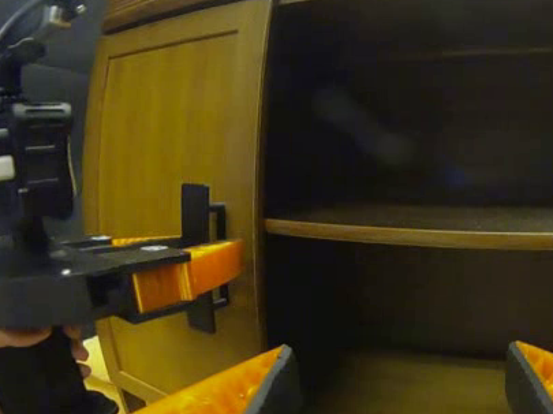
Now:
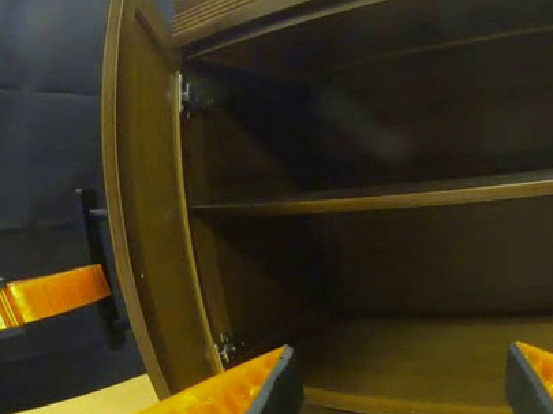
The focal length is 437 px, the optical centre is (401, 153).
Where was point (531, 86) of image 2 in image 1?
[478, 108]
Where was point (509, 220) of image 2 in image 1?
[436, 247]
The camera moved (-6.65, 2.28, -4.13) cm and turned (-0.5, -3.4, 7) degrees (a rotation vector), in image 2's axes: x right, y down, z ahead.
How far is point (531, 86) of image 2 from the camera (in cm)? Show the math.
Match in image 1: (478, 108)
Lens distortion: too large to triangulate
Depth ≈ 66.1 cm
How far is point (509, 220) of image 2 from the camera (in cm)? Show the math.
Match in image 1: (436, 247)
Lens distortion: too large to triangulate
Depth ≈ 70.0 cm
